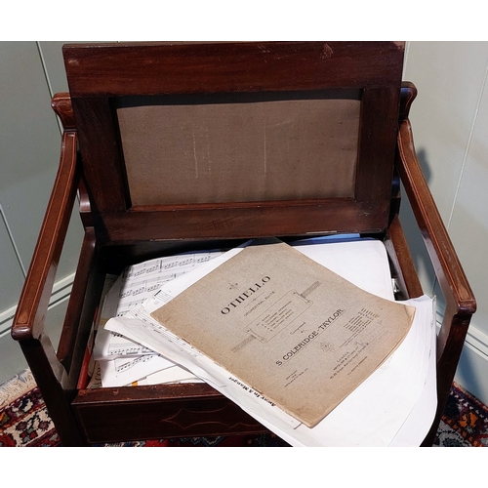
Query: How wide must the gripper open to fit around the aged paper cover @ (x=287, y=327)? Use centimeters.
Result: Around 23.3 centimeters.
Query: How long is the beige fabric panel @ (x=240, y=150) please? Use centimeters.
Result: Around 37.4 centimeters.
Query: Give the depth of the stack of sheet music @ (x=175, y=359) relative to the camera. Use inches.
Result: Around 53.5 inches.
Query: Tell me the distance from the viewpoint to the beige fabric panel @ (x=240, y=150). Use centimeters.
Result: Around 143.8 centimeters.
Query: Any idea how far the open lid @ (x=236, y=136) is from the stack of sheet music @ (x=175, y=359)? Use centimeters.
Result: Around 36.8 centimeters.
